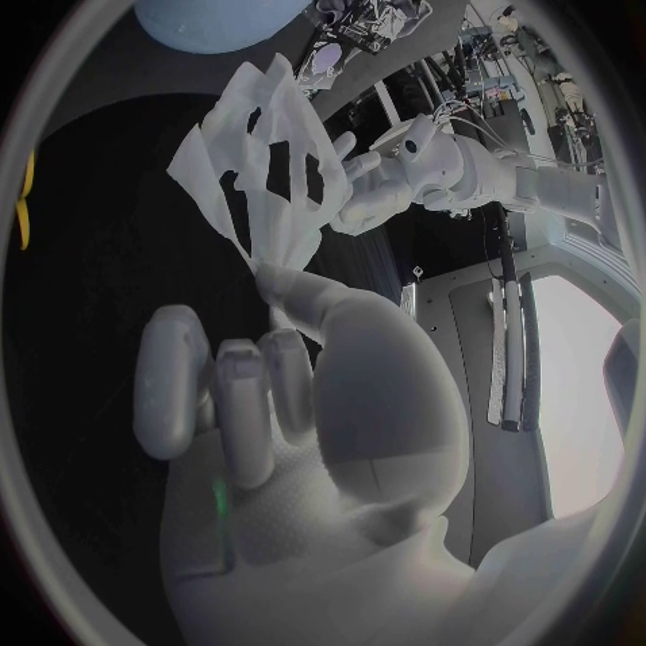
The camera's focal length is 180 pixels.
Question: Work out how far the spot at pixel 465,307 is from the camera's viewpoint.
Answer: 6.2 ft

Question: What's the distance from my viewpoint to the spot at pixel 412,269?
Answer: 9.2 ft

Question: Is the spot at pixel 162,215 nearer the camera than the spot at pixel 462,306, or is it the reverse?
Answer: the spot at pixel 162,215

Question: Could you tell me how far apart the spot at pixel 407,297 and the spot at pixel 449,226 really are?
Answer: 3.7 ft

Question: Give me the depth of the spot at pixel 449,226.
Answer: 7.3 ft

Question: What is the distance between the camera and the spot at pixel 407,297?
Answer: 8.6 ft

